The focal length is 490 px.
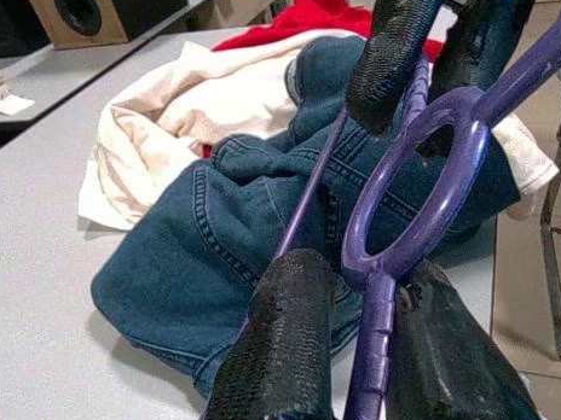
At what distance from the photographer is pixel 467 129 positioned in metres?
0.08

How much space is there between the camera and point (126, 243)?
0.36m

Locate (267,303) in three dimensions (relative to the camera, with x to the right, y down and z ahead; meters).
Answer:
(-0.002, 0.014, 0.074)

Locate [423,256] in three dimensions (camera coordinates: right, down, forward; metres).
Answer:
(0.024, 0.008, 0.081)

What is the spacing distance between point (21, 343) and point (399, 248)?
399 mm

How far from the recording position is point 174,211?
0.35 metres

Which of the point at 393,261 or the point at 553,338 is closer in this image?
the point at 393,261

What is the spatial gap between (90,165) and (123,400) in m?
0.29

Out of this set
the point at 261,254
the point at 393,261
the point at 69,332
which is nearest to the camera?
the point at 393,261

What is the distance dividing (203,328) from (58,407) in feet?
0.38

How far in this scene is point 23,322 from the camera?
16.28 inches

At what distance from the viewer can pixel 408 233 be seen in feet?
0.27

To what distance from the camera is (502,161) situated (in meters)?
0.32

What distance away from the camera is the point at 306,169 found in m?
0.32

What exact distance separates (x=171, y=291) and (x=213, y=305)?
3.2 centimetres

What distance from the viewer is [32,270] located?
18.57 inches

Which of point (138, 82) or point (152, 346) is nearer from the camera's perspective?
point (152, 346)
